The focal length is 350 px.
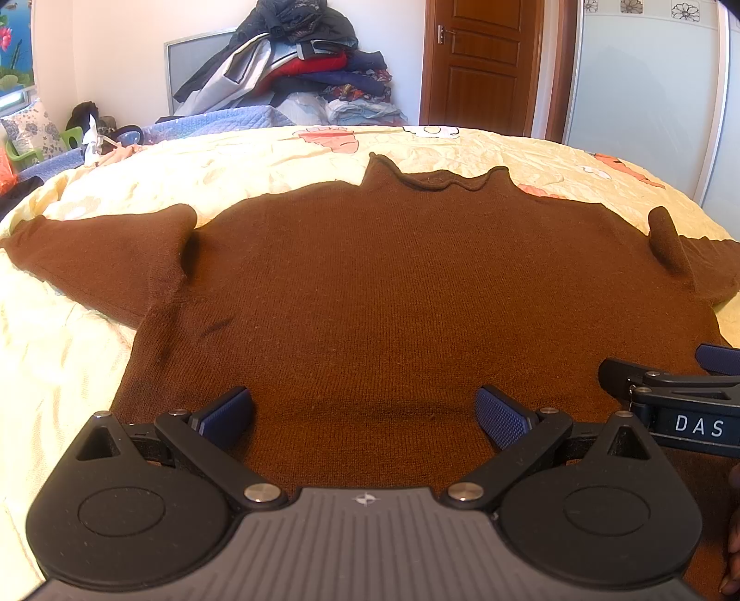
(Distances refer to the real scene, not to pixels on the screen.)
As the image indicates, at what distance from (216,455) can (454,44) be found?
2.577 meters

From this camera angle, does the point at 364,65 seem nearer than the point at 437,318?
No

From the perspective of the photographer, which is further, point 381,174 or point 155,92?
point 155,92

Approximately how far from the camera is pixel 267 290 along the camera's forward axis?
19.9 centimetres

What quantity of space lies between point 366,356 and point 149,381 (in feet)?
0.348

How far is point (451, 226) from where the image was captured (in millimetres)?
265

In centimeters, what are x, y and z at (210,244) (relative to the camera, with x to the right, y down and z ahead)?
(-11.5, -4.7, 23.8)

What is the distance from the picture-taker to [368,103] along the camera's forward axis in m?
1.713

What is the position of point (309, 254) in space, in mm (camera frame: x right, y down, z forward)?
(-37, -35, 228)

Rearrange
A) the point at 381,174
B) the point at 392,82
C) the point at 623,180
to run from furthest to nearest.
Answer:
the point at 392,82, the point at 623,180, the point at 381,174

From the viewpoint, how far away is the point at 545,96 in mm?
1932

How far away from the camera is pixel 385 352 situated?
0.542 ft

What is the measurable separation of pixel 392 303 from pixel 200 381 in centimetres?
10.9

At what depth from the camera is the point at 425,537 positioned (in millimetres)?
46

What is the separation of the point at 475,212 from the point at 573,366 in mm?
174

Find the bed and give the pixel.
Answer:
(60,370)

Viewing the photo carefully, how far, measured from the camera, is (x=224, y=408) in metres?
0.116

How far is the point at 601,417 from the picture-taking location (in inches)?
5.15
